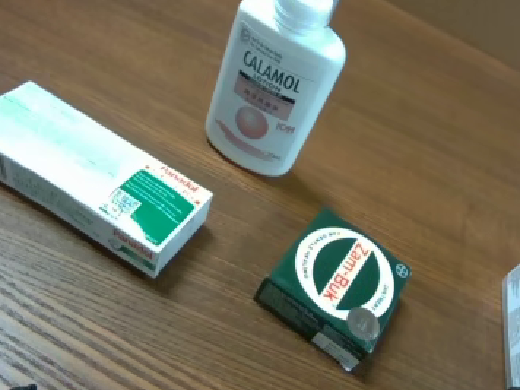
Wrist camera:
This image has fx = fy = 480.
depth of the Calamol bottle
23.9cm.
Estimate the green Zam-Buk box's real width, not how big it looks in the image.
6.1cm.
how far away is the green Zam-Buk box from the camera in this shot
24.0cm.
